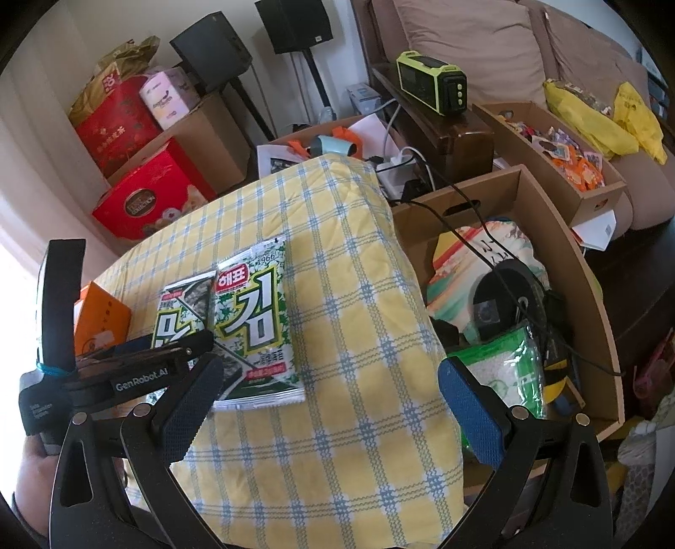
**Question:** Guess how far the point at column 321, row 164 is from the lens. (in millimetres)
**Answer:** 294 mm, roughly.

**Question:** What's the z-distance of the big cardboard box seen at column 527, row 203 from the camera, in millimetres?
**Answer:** Close to 295 mm.

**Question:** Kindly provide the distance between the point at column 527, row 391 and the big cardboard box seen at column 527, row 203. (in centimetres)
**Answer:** That's roughly 26.8 cm.

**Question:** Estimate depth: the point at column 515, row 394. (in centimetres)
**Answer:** It's 24.8 cm away.

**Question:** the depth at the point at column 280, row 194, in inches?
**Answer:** Approximately 11.4 in.

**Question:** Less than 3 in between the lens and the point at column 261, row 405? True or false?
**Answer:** False

